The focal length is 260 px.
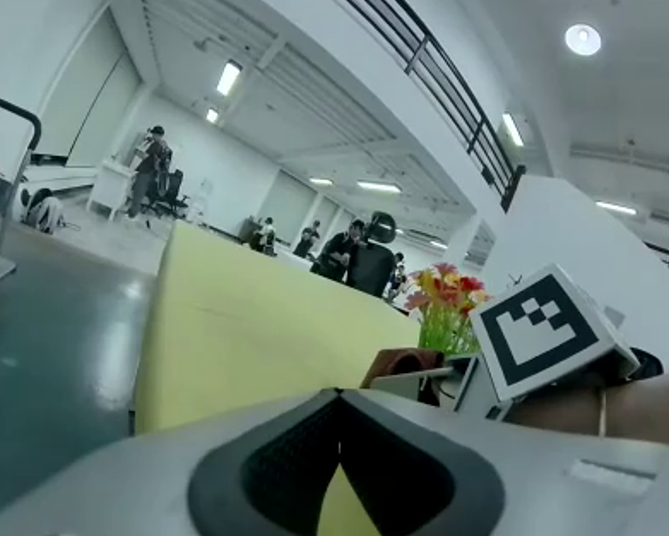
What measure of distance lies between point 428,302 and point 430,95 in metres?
3.426

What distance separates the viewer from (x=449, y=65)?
2.574 metres

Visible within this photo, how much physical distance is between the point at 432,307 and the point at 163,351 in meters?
0.267

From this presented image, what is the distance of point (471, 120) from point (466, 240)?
178.9 cm

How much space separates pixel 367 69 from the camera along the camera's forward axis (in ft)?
6.663

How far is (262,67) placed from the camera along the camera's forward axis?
8.271 feet

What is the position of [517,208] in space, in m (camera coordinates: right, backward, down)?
(3.195, -3.885, -1.041)

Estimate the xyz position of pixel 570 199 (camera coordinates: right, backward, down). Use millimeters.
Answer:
(3824, -3230, -1100)

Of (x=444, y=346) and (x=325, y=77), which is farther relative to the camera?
(x=325, y=77)

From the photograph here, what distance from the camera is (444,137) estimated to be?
2.745 m

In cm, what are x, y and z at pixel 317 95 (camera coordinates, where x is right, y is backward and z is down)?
(-23.2, -302.8, -228.5)

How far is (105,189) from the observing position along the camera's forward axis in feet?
10.173

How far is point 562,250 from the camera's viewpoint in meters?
3.138

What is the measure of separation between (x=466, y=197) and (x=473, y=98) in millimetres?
1420

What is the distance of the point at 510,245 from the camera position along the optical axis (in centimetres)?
378.0

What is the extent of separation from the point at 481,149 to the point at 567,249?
2.014 m

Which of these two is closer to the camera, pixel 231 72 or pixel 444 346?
pixel 444 346

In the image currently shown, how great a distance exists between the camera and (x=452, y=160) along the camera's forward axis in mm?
2948

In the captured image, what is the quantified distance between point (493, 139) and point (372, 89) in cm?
261.6

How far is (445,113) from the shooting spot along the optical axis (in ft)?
9.608
